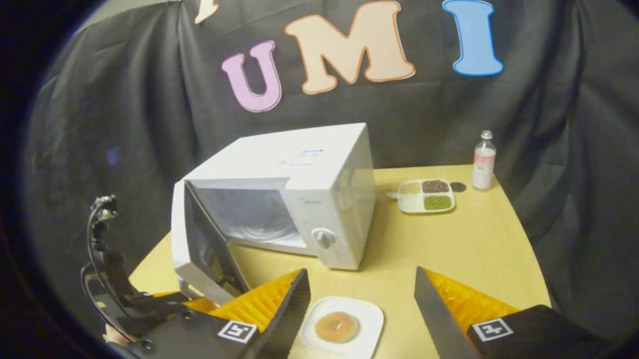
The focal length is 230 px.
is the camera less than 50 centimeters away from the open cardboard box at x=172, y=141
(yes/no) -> No open cardboard box in this image.
What's the camera's distance to the surface at x=497, y=149? -> About 55.2 centimeters.
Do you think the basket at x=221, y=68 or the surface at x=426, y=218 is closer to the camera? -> No basket in view.
Where in the image do you see a white square plate, and how far from the camera (in centimetres)? -> x=363, y=343, 27.6 centimeters
